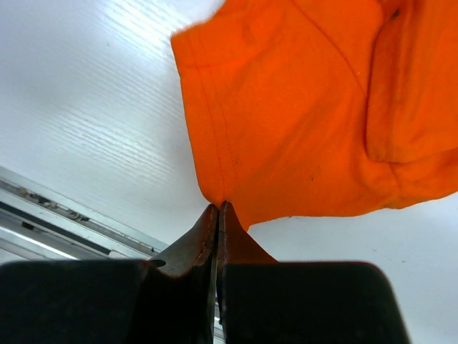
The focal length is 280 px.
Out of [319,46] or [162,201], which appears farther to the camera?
[162,201]

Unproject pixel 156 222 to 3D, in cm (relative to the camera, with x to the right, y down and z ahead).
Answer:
(-5.7, 3.7, 21.9)

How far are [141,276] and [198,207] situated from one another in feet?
0.611

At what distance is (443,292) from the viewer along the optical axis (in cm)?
25.3

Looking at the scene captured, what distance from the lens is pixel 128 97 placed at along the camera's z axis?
0.646ft

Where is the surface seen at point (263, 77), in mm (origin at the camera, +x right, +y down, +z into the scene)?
(23, -66, 192)

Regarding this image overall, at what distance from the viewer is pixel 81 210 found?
214 millimetres

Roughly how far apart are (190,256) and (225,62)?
0.484ft

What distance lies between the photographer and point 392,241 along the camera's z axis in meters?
0.237

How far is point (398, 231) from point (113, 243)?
23.4cm

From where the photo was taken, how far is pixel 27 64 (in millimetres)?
187

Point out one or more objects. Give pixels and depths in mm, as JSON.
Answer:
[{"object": "shirt", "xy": [301, 107], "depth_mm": 197}]

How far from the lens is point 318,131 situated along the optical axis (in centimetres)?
20.2

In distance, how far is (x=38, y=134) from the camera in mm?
197

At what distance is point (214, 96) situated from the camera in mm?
195

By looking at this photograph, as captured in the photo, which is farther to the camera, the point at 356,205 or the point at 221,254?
the point at 356,205

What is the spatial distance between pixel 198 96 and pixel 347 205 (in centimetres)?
13.8

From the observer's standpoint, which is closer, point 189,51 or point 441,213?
point 189,51
